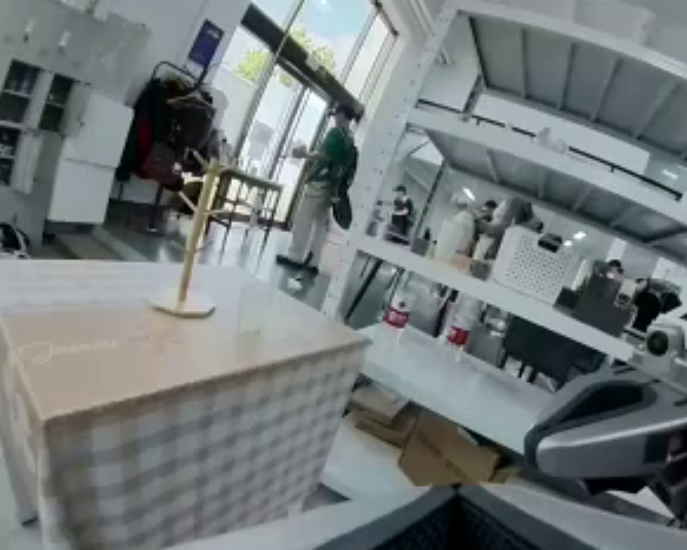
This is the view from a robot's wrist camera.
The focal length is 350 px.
What depth does the camera see the mug tree at (190,244) at, in centimetres? Digits only. 84.8
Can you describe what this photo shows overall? The photo is a tilted view of a bright indoor workspace with tall windows, a rack of hanging clothes and white metal shelving. In the foreground, a wooden stand with pegs sits on a table covered with a checked cloth and a tan top. Several people can be seen in the background.
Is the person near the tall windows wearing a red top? No, that person's top is green.
Estimate the true distance between pixel (301,93) and pixel (310,352). In centimetres, please. Digits only. 554.8
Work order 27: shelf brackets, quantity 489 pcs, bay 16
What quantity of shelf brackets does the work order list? The work order lists 489 pcs of shelf brackets.
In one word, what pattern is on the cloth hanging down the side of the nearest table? Checked
Can you tell me which is farther away, pixel (272,105) or pixel (395,369)? pixel (272,105)
Find the depth of the table at (164,385). In centimetres, please. Digits only. 54.6
